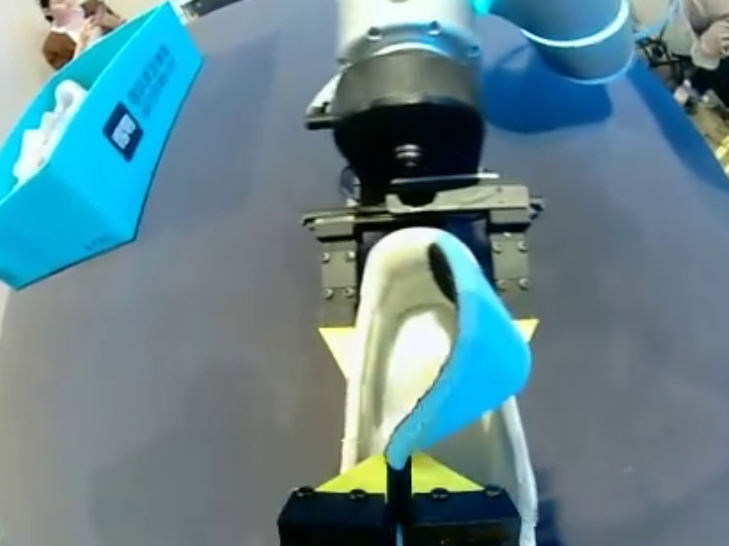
The camera depth at pixel (637,302) is 8.7 inches.
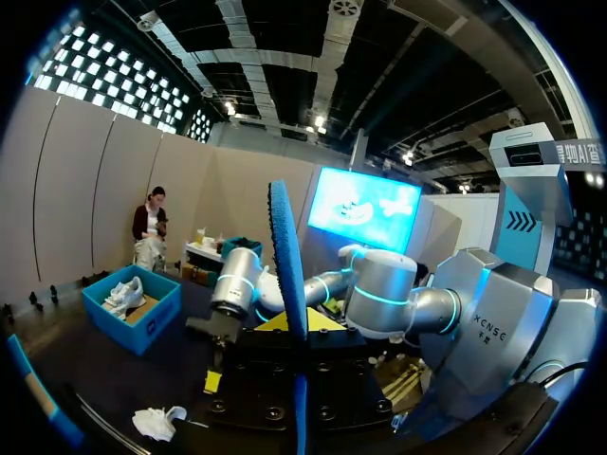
The camera depth at pixel (395,201) is 65.5 inches.
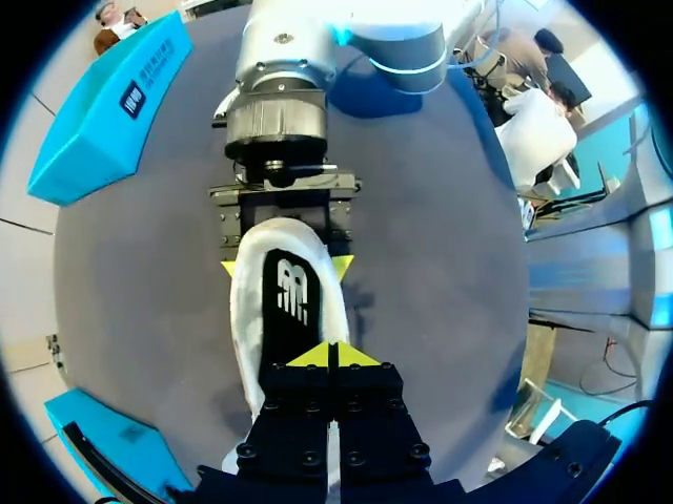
The camera depth at the black insole seen at (289,300) is 7.8 inches.
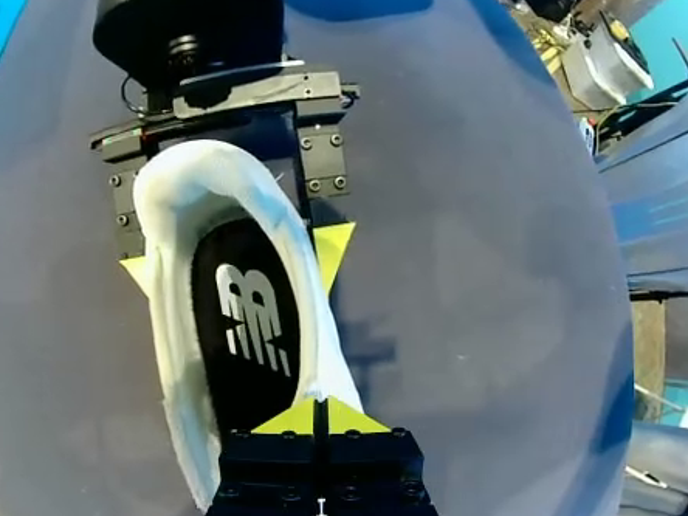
The camera depth at the dark insole seen at (244,343) is 6.1 inches.
